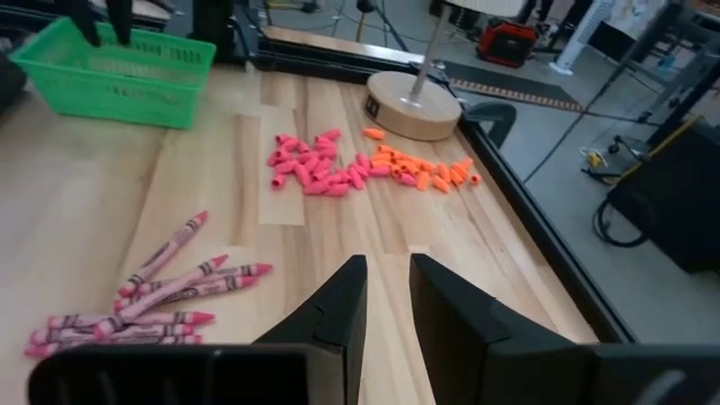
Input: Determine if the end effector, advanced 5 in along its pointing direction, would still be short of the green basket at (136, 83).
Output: yes
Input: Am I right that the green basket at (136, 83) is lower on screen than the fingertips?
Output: No.
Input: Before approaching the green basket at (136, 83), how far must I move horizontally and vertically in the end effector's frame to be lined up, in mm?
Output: The gripper should go 221 mm to the left and 43 mm up.
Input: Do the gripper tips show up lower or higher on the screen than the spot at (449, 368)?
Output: In the picture, the gripper tips appear higher than the spot at (449, 368).
